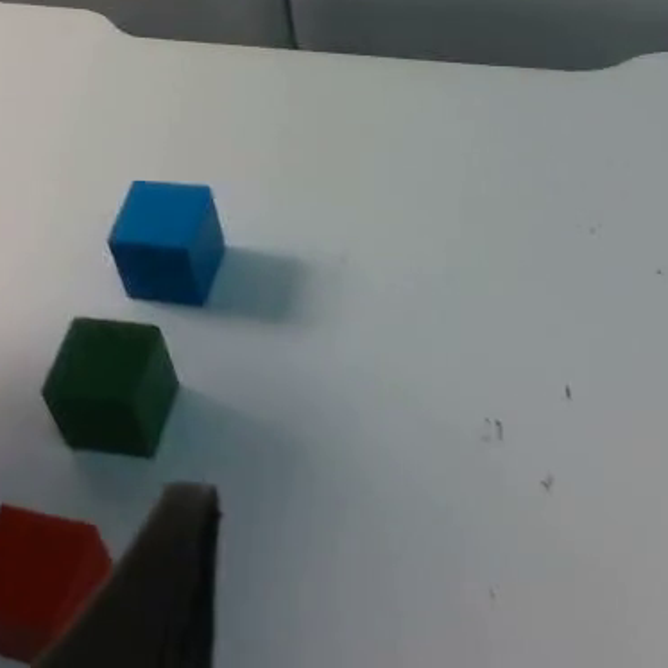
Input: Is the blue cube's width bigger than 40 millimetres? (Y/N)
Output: Y
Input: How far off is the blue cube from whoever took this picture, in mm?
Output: about 622 millimetres
